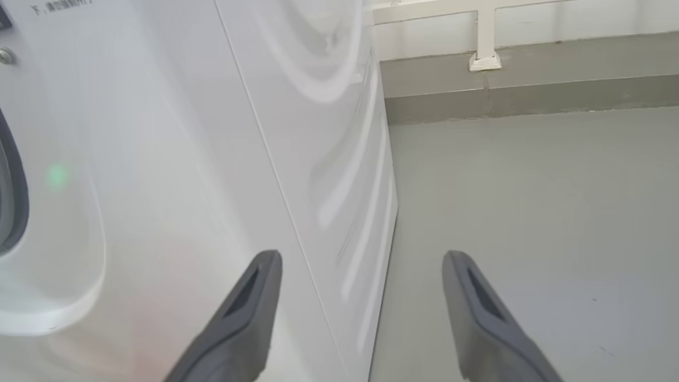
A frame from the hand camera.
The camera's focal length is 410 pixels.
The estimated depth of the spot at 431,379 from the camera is 458 millimeters.
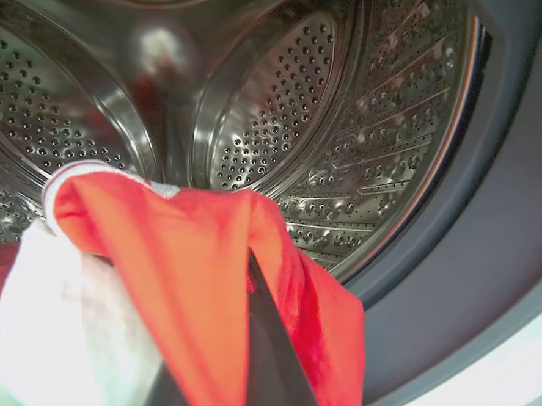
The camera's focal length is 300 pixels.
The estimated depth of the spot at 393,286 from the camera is 179 millimeters.
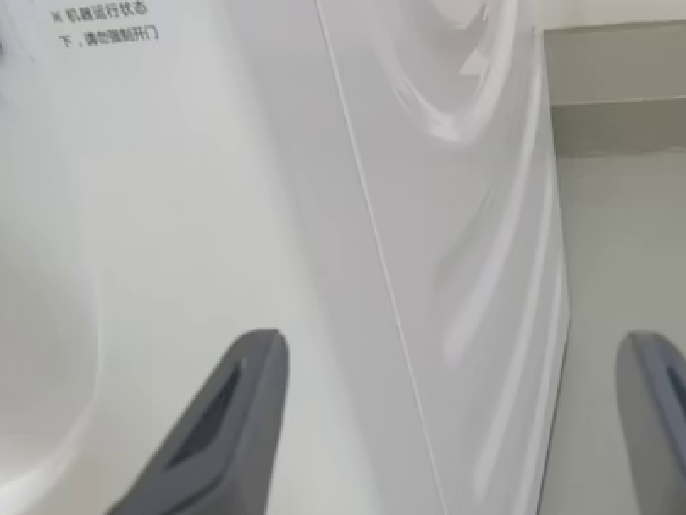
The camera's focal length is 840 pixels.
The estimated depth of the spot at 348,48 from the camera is 259 millimeters.
